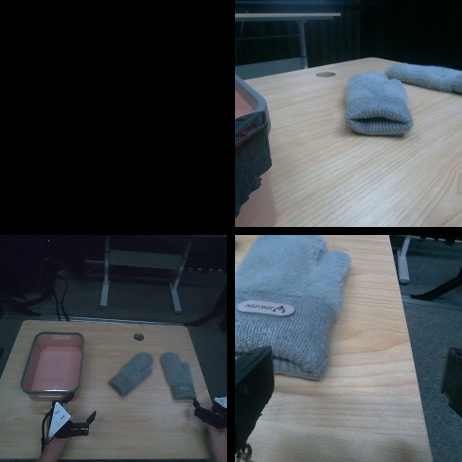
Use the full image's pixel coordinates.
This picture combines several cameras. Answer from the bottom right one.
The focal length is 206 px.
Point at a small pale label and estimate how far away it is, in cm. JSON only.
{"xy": [265, 308], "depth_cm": 13.6}
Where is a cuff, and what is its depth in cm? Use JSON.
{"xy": [269, 334], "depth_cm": 12.3}
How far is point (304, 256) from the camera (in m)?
0.204
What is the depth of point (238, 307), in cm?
13.5
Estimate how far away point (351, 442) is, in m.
0.114
